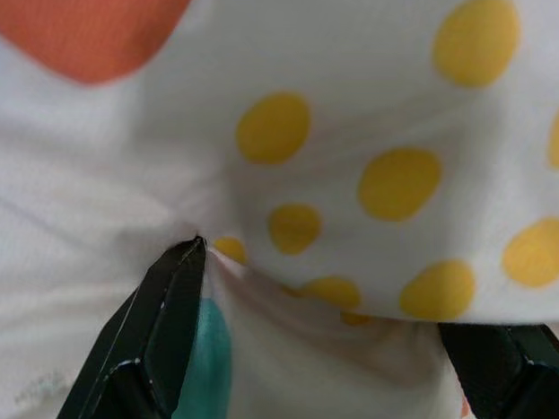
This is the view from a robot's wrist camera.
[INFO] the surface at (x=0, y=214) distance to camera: 3 inches.
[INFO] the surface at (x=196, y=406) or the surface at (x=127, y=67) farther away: The surface at (x=196, y=406).
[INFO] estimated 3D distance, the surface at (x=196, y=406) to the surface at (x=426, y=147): 3 inches.
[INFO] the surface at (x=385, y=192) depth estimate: 3 inches.
